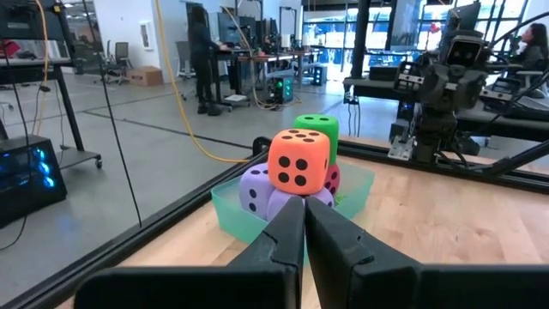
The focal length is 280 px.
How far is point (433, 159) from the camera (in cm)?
68.6
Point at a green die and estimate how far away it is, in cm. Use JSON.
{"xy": [322, 124], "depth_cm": 47.1}
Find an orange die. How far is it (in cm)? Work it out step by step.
Pixel: (300, 146)
Edge pixels: (269, 157), (326, 165)
Size in the image = √((326 - 269)² + (165 - 157)²) = 58 px
Physical size ≈ 8.5 cm
Distance from the camera = focal length · physical size / size in the image = 280 · 8.5 / 58 = 41.0 cm
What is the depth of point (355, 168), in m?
0.54
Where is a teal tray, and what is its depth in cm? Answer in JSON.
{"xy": [241, 223], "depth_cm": 42.4}
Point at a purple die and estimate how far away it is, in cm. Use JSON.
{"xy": [256, 189], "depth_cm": 45.8}
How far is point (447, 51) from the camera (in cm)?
49.6
